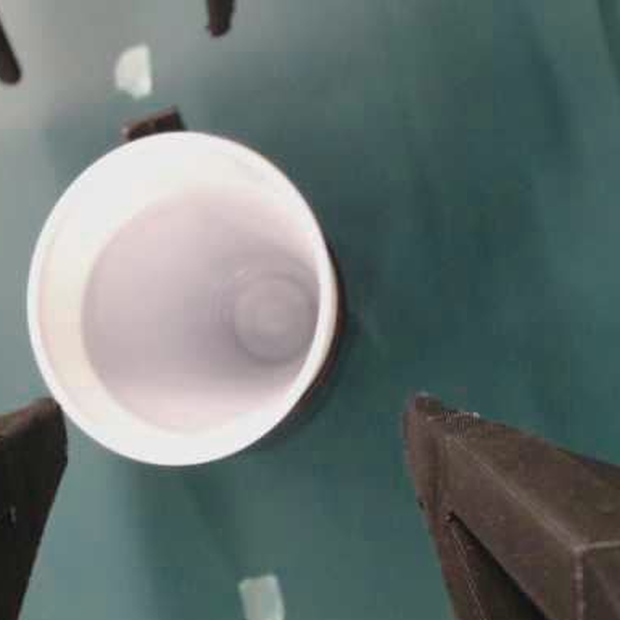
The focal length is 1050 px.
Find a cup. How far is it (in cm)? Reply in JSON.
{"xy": [184, 289], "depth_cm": 31.1}
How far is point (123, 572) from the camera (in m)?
0.337
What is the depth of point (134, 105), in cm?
35.4
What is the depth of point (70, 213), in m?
0.264
